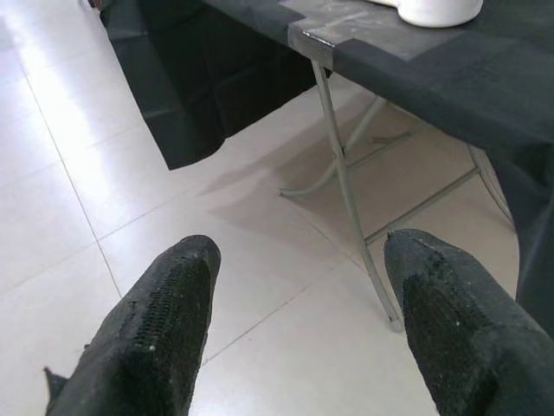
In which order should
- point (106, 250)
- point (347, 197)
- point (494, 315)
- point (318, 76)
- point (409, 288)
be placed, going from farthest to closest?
1. point (106, 250)
2. point (347, 197)
3. point (318, 76)
4. point (409, 288)
5. point (494, 315)

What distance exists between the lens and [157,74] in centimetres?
76.1

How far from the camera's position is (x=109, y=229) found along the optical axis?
3.527ft

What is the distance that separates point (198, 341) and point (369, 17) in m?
0.34

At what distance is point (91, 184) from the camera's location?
1.23m

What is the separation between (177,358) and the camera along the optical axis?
6.8 centimetres

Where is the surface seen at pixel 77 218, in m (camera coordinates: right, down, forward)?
(-0.682, 0.022, 1.126)

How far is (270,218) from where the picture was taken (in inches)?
40.09

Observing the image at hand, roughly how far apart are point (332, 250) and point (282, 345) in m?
0.27

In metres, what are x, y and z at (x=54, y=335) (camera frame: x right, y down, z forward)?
(-0.578, 0.309, 0.860)

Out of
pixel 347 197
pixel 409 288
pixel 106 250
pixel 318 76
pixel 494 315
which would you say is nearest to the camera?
pixel 494 315

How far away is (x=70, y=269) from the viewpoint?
3.251 feet

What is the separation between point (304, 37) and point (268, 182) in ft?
2.60

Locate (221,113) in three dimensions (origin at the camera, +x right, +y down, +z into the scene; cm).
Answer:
(-17.0, -26.1, 91.8)

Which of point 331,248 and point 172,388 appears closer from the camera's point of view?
point 172,388

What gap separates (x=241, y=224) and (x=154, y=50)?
0.50 m

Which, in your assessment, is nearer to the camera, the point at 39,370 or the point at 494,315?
the point at 494,315

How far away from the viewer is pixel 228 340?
32.12 inches

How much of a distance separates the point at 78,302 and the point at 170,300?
1.02 m

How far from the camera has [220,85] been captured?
85.1 cm

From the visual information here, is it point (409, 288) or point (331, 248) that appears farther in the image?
point (331, 248)

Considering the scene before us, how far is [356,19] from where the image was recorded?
329 mm

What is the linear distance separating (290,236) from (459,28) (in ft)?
2.39
